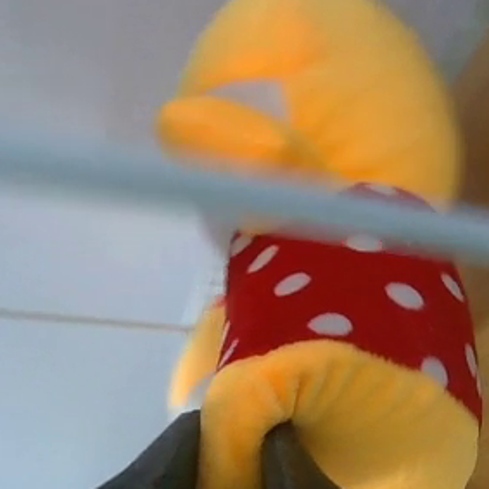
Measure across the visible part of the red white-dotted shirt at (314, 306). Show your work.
Actual span ≈ 6.2 cm
Endpoints: (227, 289), (473, 338)
Span in pixels = √((473 − 227)² + (338 − 289)²) = 251 px
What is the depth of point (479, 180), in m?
0.262
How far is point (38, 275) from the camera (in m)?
0.418
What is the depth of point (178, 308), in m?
0.472
